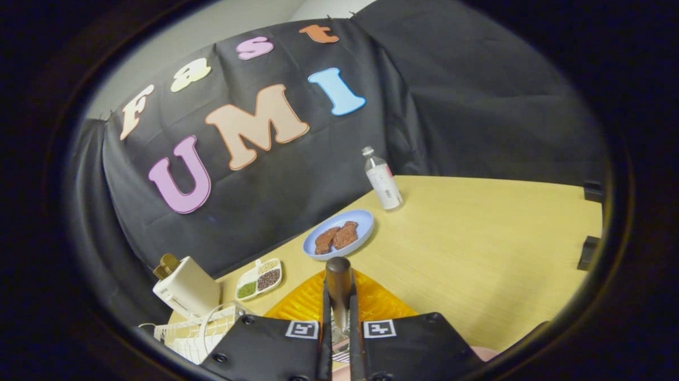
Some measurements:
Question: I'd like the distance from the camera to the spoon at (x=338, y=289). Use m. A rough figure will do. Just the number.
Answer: 0.09

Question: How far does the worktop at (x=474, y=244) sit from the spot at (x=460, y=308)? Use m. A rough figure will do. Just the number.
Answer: 0.14

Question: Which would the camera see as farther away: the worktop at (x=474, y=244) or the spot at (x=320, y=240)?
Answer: spot at (x=320, y=240)

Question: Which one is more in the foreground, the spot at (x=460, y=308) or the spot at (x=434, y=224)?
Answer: spot at (x=460, y=308)

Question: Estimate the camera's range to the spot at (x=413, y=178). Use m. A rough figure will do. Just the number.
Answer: 0.73

